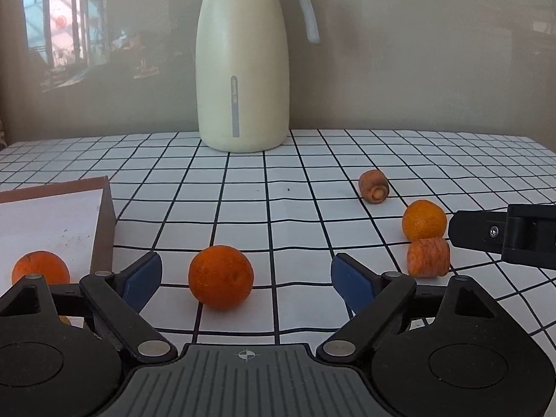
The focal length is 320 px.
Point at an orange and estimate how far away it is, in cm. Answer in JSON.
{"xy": [221, 282], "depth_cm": 17.1}
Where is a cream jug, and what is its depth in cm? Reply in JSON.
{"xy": [243, 58], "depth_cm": 37.6}
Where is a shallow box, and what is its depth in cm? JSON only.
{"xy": [36, 219], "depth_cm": 24.3}
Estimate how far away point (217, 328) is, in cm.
17.3
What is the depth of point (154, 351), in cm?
5.9
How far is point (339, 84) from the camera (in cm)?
51.6
